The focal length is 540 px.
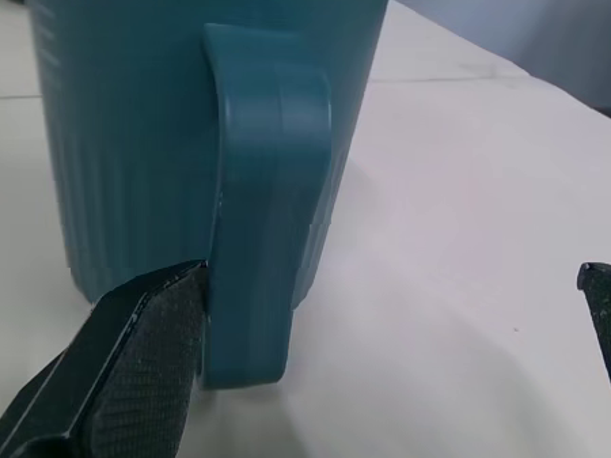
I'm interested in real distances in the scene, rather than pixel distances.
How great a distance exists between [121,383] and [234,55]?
0.05 m

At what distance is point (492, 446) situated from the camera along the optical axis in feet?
0.45

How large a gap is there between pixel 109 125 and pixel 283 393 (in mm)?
79

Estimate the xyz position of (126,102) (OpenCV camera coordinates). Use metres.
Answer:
(-0.033, -0.023, 0.100)

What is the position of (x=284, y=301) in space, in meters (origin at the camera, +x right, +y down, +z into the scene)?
(-0.004, 0.014, 0.100)

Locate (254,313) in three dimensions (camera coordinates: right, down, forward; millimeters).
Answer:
(-9, 15, 97)

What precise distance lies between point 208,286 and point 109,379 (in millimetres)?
30

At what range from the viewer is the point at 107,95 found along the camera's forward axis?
101 millimetres

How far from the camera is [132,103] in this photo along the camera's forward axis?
9.9cm

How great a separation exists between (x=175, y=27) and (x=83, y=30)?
0.062 feet

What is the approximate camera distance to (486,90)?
1.383 ft

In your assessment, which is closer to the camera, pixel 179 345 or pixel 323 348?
pixel 179 345

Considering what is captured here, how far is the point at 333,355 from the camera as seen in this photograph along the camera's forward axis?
0.509 ft

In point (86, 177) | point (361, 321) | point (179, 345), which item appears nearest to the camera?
point (179, 345)

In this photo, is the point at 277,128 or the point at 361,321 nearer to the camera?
the point at 277,128

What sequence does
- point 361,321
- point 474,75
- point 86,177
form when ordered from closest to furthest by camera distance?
1. point 86,177
2. point 361,321
3. point 474,75

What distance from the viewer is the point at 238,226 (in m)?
0.09

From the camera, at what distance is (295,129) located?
0.08 meters

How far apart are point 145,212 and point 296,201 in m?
0.04

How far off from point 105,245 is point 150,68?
0.158ft

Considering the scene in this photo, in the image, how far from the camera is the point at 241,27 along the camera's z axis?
0.09 m

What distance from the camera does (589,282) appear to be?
0.316ft

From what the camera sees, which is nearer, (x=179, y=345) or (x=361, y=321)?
(x=179, y=345)
